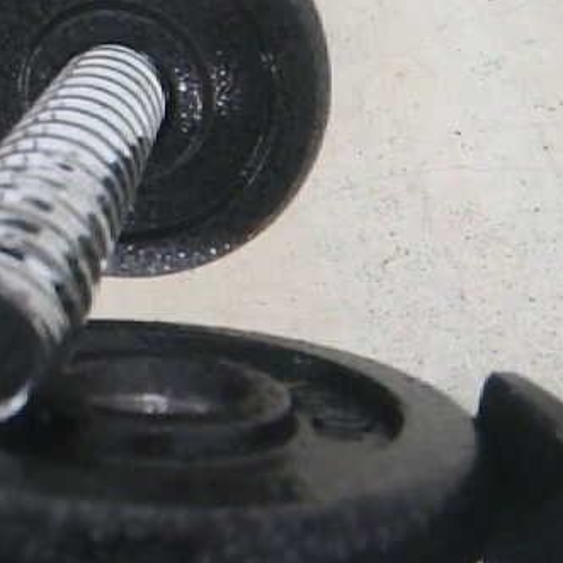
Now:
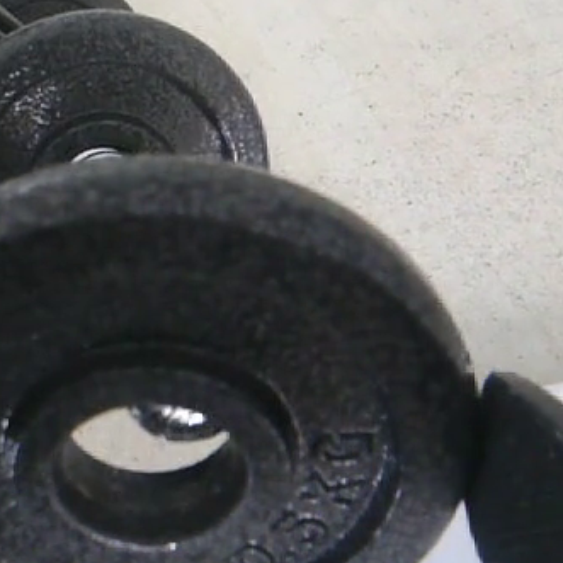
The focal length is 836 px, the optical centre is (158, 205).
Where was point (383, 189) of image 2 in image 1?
[542, 243]
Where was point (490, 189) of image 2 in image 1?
out of view
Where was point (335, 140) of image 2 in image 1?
[494, 173]
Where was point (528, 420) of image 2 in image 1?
on the gripper
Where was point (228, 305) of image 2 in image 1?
moved
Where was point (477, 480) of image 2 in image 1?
on the gripper
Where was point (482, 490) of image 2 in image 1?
on the gripper
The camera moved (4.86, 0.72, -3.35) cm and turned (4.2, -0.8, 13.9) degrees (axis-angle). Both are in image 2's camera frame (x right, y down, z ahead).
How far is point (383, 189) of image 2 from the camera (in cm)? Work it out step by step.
Same point in image 1: (542, 243)
Lens distortion: small
Corrected for the turn = (542, 243) rotated by (-4.2, 0.8, -13.9) degrees = (562, 209)
Disparity in x = 562 - 383 = 179 px
Pixels from centre = 562 - 158 = 404 px
Depth = (focal length · move right - pixels from centre · move ahead) / disparity = (836 · 4.86 - 404 · (-3.35)) / 179 = (4062.96 - (-1353.4)) / 179 = 5416.36 / 179 = 30.3 cm
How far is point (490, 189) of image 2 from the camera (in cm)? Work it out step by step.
Same point in image 1: out of view, so can't triangulate
Depth ≈ 28.4 cm
